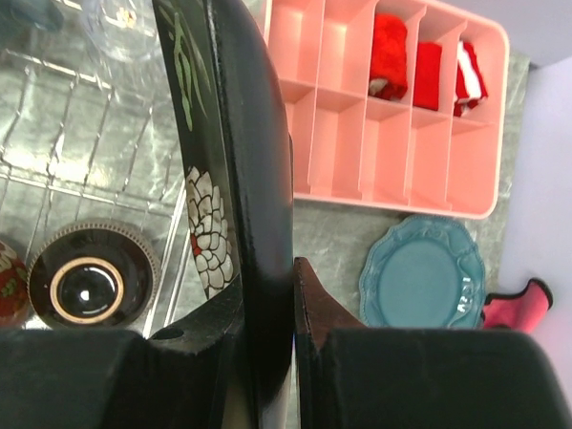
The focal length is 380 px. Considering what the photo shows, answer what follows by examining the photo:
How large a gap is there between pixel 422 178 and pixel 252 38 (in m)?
0.438

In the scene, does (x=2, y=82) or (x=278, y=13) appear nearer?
(x=2, y=82)

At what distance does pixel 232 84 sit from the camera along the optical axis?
8.1cm

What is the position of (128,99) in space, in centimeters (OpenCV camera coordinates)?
(-16.4, -11.9, 39.2)

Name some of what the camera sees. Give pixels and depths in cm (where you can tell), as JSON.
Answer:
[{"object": "clear glass", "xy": [123, 14]}, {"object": "teal scalloped plate", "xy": [423, 277], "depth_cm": 50.7}]

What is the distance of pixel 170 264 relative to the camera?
1.338 feet

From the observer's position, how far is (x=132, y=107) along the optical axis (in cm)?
39.4

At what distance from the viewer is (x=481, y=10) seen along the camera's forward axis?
49.0cm

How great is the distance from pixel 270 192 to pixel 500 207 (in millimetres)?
577

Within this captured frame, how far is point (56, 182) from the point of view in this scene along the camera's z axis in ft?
1.221

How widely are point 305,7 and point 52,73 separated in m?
0.281

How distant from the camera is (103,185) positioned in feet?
1.265

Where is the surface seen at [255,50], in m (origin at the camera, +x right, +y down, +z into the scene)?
(-0.007, -0.038, 0.088)

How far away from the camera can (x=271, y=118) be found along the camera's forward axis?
0.092m

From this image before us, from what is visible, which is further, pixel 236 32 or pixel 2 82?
pixel 2 82

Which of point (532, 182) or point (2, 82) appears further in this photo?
point (532, 182)

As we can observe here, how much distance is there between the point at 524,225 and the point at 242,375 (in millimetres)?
620

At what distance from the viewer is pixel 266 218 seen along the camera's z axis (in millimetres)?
93
